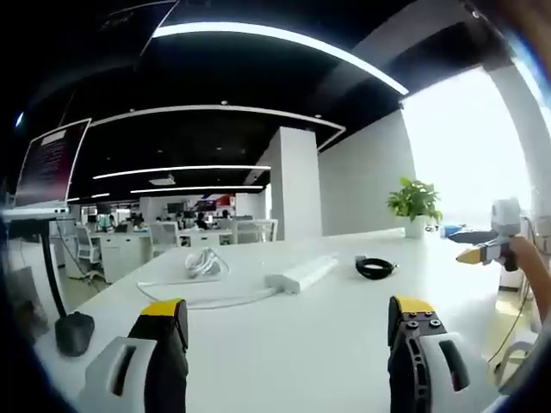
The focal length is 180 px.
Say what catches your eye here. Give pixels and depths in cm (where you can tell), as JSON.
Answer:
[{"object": "white power strip", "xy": [302, 274], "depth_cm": 37.1}, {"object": "monitor", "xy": [50, 163]}, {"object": "white desk", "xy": [284, 344], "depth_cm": 17.2}, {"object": "potted plant", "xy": [415, 205], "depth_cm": 81.2}, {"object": "black coiled charger cable", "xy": [376, 268]}, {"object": "dark mouse", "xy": [74, 332]}]

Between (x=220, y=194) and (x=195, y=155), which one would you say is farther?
(x=220, y=194)

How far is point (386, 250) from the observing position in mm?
623

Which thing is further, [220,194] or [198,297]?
[220,194]

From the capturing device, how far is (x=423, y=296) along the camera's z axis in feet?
0.728

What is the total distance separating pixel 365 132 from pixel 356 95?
765 mm

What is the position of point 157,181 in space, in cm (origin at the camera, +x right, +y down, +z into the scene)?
(-385.3, -104.6, 449.8)

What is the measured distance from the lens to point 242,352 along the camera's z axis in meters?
0.155

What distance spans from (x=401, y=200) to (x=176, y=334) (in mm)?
1160

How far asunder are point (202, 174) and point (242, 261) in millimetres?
4926

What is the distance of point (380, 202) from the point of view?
8.310ft

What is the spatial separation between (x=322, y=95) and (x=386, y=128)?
1121mm

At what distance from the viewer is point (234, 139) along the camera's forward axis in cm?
347.7

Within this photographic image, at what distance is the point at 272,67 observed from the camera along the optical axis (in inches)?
66.61

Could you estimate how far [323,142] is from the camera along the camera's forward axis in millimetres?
3488

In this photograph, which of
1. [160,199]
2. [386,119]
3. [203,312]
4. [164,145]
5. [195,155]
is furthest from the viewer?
[160,199]

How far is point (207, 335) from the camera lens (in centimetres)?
18.1

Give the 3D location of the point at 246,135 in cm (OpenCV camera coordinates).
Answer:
(-75.0, -162.8, 336.5)
